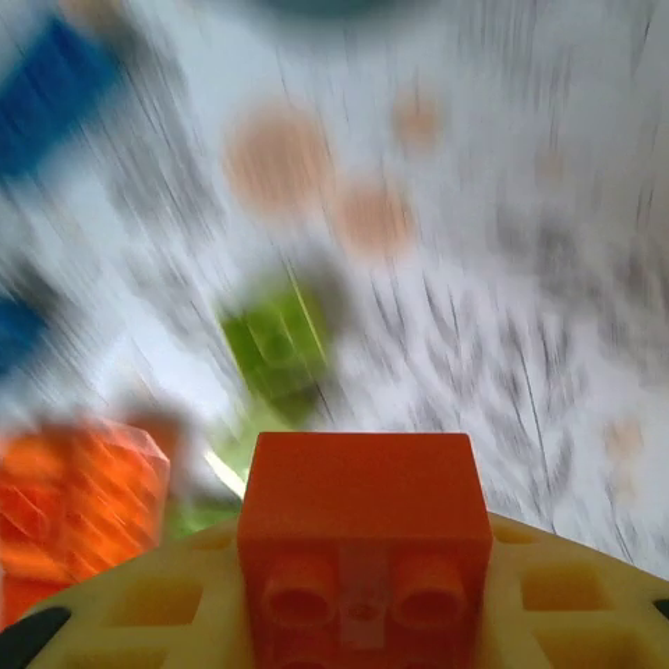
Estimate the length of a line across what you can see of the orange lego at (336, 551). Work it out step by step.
Actual span ~ 3.2 cm
Opposite edges: (239, 551), (489, 551)
Span in pixels = 489 - 239 = 250 px
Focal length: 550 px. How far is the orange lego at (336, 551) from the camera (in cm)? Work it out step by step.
Distance = focal length * actual span / span in pixels = 550 * 3.2 / 250 = 7.0 cm
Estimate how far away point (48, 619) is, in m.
0.06
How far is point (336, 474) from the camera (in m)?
0.08
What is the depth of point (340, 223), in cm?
20.3
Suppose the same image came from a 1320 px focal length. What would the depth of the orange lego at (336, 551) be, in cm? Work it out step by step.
Distance = focal length * actual span / span in pixels = 1320 * 3.2 / 250 = 16.9 cm
